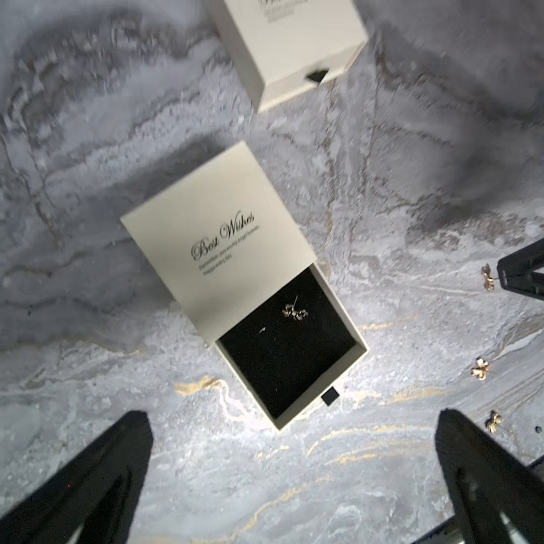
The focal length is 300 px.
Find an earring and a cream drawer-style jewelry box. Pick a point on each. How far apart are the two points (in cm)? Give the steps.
Earring: at (291, 312), depth ≈ 18.8 cm
Cream drawer-style jewelry box: at (216, 233), depth ≈ 16.9 cm
Difference across the image ≈ 6.1 cm
Depth difference = 18.8 − 16.9 = 1.9 cm
Total distance = √(difference across the image² + depth difference²) = √(6.1² + 1.9²) = 6.4 cm
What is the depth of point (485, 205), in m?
0.259
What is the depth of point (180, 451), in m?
0.194
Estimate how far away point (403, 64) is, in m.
0.244
